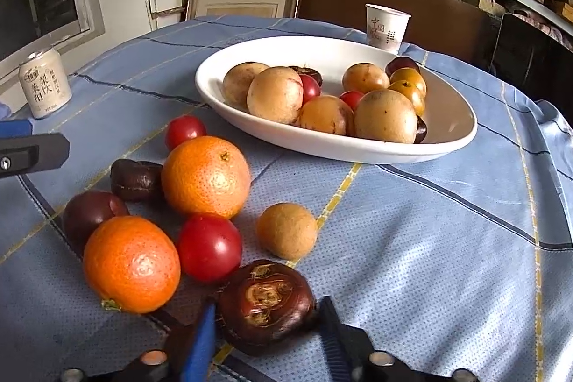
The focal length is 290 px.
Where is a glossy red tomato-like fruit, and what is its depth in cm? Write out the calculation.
Position in the image: (209, 247)
Edges: (204, 283), (214, 215)
Apparent size = sqrt((214 - 204)**2 + (283 - 215)**2) = 69 px
Actual size ~ 3.0 cm
Distance from the camera = focal length * actual size / apparent size = 290 * 3.0 / 69 = 12.6 cm
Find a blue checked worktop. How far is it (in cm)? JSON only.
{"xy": [431, 240], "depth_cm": 15.4}
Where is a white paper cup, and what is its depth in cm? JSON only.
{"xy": [387, 28], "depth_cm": 33.3}
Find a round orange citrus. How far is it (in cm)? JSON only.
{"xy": [132, 265], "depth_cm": 10.1}
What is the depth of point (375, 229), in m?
0.160
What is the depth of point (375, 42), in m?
0.364
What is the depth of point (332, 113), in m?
0.173
